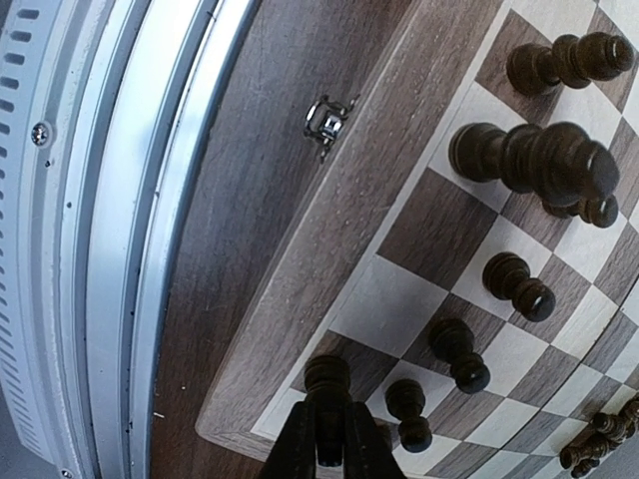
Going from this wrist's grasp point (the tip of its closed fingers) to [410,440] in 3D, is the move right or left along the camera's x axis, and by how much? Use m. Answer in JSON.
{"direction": "right", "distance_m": 0.027}

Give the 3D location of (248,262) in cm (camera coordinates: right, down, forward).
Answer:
(-2.9, 1.0, 12.9)

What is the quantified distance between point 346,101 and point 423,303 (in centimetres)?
7.4

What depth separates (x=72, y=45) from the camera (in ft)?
0.32

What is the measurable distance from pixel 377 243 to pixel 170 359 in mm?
115

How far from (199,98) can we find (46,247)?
104 mm

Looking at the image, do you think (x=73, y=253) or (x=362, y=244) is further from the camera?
(x=73, y=253)

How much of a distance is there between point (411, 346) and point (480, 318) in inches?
1.06

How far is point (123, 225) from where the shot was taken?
123mm

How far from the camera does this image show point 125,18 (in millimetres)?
97

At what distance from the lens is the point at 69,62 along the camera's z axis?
0.325 ft

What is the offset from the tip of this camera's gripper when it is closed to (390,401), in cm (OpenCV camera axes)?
(2.3, 0.7, 2.2)

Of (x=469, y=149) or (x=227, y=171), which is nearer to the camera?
(x=469, y=149)

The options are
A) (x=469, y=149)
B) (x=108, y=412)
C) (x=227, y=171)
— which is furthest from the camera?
(x=108, y=412)

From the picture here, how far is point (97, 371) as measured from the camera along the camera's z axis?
5.78 inches

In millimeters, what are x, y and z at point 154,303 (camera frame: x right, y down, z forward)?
(-75, 29, 134)

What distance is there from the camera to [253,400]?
0.395ft

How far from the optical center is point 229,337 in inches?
5.48

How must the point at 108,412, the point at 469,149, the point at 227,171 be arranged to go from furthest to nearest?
the point at 108,412, the point at 227,171, the point at 469,149

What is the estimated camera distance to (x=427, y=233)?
0.330 ft

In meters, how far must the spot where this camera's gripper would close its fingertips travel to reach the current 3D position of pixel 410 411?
0.03

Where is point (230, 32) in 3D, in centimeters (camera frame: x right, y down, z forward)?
(-3.4, -7.3, 10.3)

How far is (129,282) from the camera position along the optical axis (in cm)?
13.1

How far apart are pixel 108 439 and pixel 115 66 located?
22.0cm

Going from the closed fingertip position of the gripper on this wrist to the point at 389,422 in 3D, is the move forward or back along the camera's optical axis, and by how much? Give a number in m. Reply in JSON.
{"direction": "forward", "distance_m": 0.032}

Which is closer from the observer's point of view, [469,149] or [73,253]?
[469,149]

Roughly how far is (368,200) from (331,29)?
63mm
